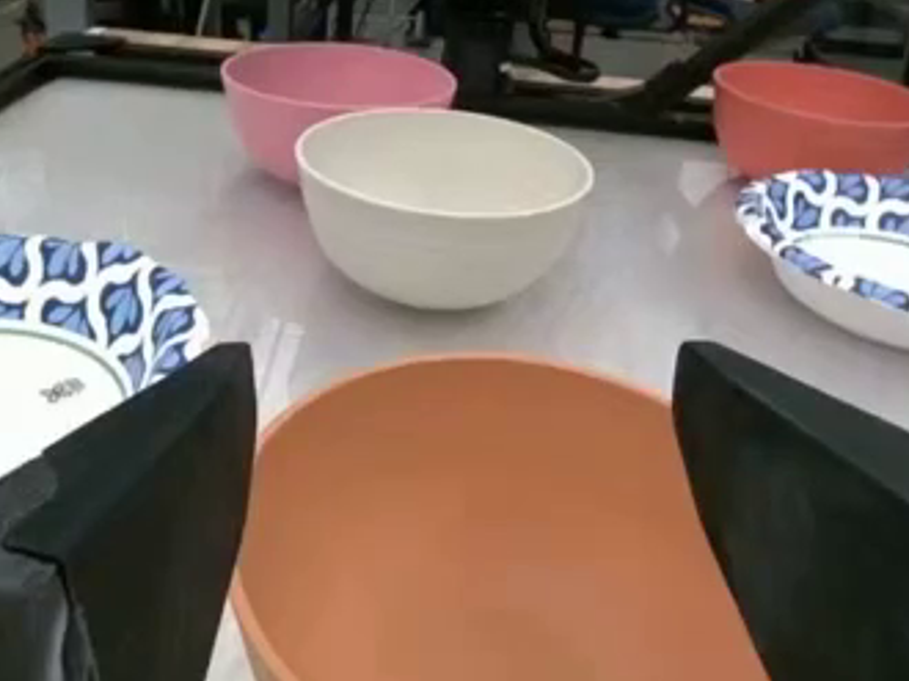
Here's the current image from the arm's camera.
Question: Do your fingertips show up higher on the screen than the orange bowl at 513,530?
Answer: yes

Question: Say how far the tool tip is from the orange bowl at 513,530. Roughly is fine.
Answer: 20 cm

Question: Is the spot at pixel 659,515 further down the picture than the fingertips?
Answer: yes

